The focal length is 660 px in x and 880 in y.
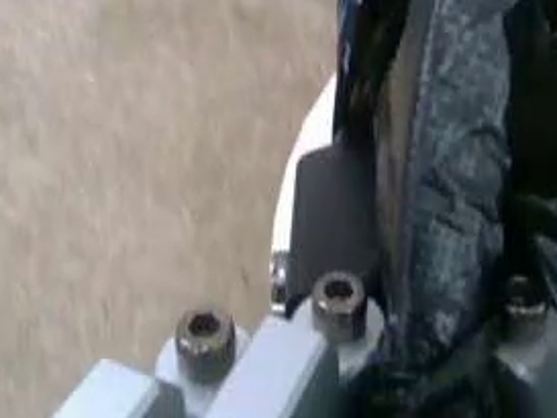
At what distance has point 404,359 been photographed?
0.310 ft

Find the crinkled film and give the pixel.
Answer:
(449, 153)

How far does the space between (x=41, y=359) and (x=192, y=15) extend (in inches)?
9.47

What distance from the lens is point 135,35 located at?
20.64 inches

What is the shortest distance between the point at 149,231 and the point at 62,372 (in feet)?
0.282

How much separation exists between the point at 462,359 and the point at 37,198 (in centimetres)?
40.1

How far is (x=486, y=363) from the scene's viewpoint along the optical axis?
0.310 feet

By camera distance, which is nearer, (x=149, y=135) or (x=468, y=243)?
(x=468, y=243)

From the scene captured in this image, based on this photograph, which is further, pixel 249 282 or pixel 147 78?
pixel 147 78

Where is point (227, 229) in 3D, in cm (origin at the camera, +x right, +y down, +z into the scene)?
(-3.3, 1.0, 45.4)

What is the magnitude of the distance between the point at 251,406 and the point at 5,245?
0.390 m

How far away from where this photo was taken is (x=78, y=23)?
52.5cm

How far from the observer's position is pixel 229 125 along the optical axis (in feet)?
1.620

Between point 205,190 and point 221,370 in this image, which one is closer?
point 221,370

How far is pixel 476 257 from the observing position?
9.3 cm

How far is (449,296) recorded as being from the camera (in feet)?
0.305

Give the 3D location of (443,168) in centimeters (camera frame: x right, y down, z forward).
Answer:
(2.3, -0.4, 9.0)

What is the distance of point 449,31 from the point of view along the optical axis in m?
0.089
